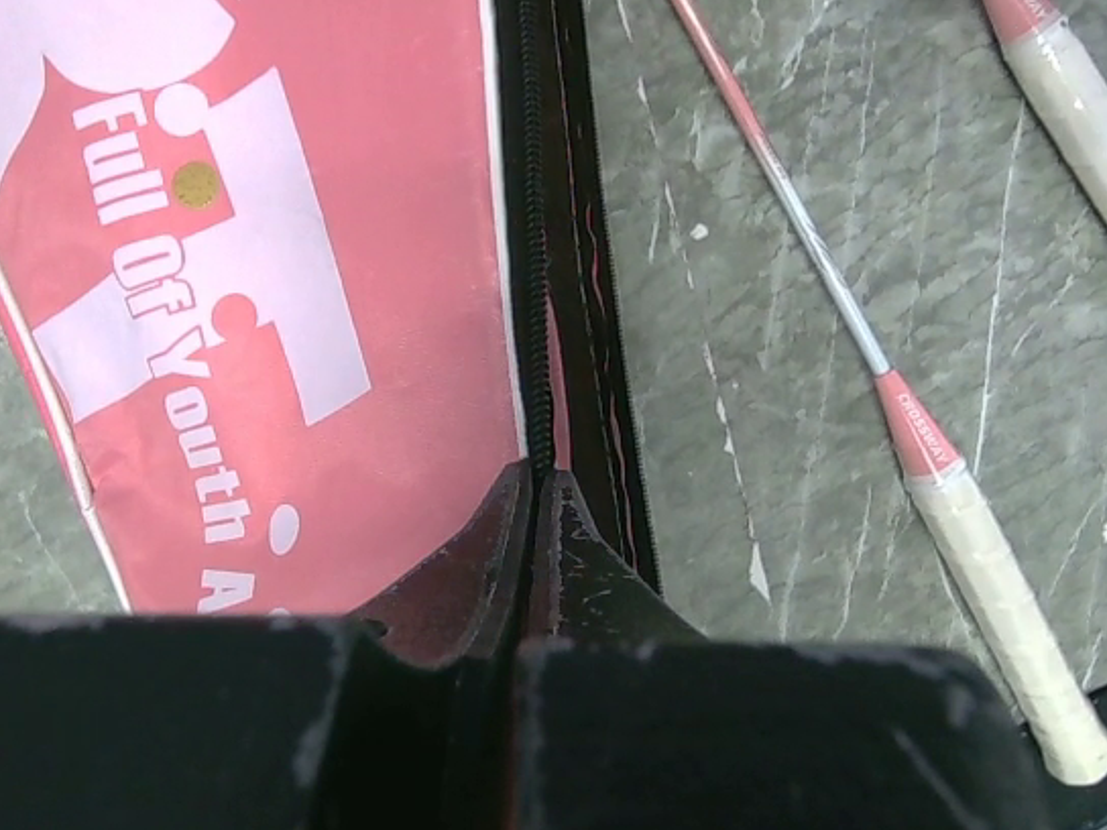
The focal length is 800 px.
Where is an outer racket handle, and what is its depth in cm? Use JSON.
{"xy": [1077, 747], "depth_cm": 34.0}
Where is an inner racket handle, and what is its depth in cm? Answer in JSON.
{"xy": [1069, 92], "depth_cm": 32.2}
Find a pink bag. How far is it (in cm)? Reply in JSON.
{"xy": [214, 112], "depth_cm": 21.5}
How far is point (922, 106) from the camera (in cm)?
32.6
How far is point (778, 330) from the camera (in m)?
0.318
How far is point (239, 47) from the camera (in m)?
0.213
